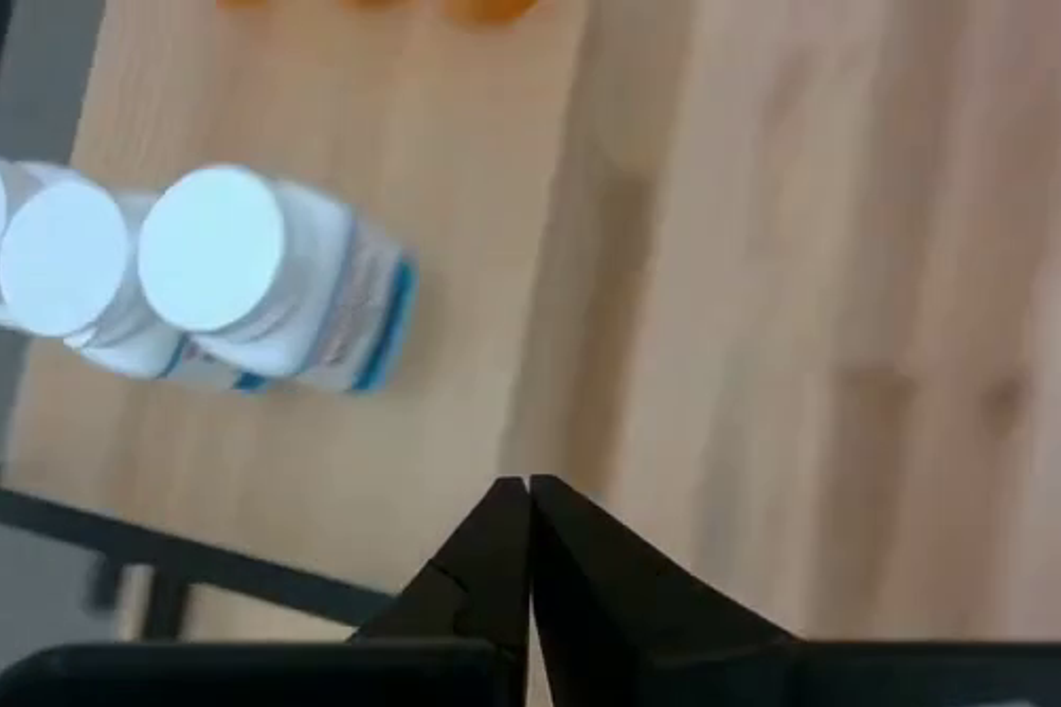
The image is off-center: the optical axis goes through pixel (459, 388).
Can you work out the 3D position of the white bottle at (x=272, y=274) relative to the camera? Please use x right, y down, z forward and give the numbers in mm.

(-41, -25, 150)

